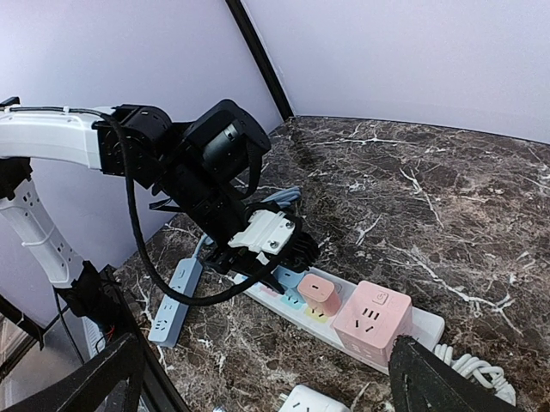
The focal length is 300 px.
Q1. Tell me the x, y, z offset in cm from the gripper's fingertips to the long white power strip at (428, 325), along camera axes x right, y down, z forward.
A1. (17.3, 7.6, 17.3)

Q2. In cm, how far is the small pink plug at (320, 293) from the fingertips along x, y and z, given camera axes x right, y down, z forward? Positive values mean it lies in that axis's positive direction from the fingertips.
A2. (5.7, 4.3, 21.5)

